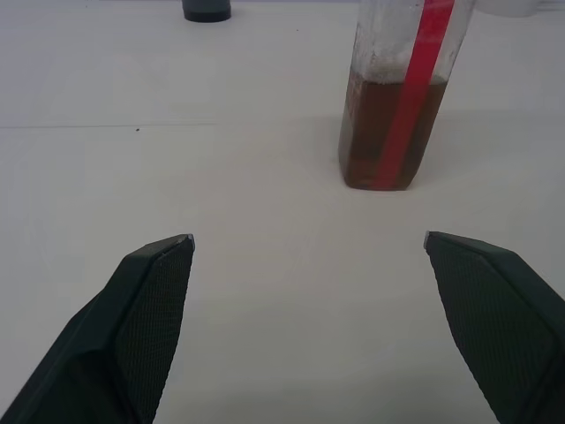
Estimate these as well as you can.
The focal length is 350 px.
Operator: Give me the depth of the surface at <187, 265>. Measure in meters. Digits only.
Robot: 0.096
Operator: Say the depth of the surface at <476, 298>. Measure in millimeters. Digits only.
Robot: 78
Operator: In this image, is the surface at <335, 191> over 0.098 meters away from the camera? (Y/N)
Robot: Y
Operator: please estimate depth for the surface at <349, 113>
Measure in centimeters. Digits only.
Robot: 19.6
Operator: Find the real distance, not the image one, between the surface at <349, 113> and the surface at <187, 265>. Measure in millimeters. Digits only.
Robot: 138
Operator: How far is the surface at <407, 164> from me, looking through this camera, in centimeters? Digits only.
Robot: 19.5
